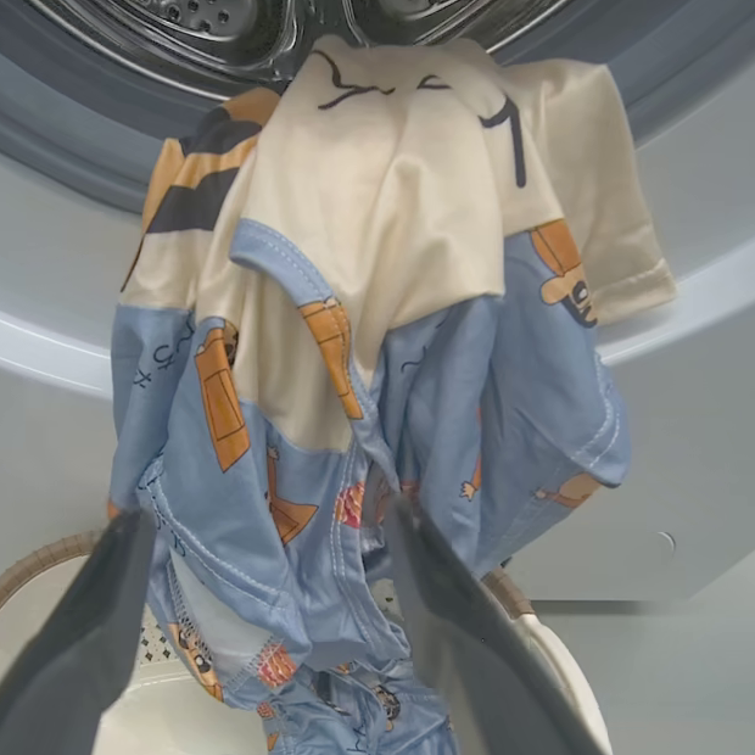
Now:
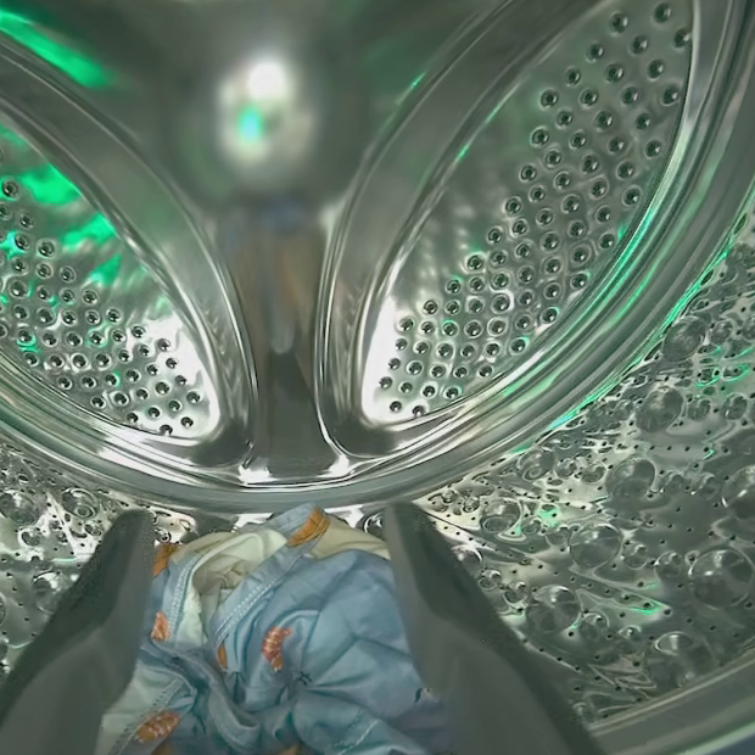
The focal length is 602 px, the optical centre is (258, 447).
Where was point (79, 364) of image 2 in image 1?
out of view
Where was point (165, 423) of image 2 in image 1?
[203, 18]
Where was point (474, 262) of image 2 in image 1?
out of view
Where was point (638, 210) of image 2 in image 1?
out of view
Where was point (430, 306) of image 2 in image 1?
out of view
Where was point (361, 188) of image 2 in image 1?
out of view
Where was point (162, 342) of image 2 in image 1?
out of view
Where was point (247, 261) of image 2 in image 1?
out of view
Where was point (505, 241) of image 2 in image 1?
out of view
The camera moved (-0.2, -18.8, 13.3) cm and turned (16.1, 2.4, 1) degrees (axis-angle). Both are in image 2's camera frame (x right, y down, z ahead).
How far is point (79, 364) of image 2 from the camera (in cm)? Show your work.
Match in image 1: out of view, so can't triangulate
Estimated depth ≈ 41.7 cm
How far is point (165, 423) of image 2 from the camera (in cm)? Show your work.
Match in image 1: (203, 18)
Lens distortion: small
With the camera's turn undone = (203, 18) rotated by (-16.1, -2.4, -1) degrees = (181, 235)
Parallax in y = 235 - 423 = -188 px
Pixels from centre = 235 - 447 = -212 px
Depth = (focal length · move down - pixels from centre · move ahead) / parallax = (602 · (-18.8) - (-212) · 13.3) / (-188) = (-11317.6 - (-2819.6)) / (-188) = -8498 / (-188) = 45.2 cm
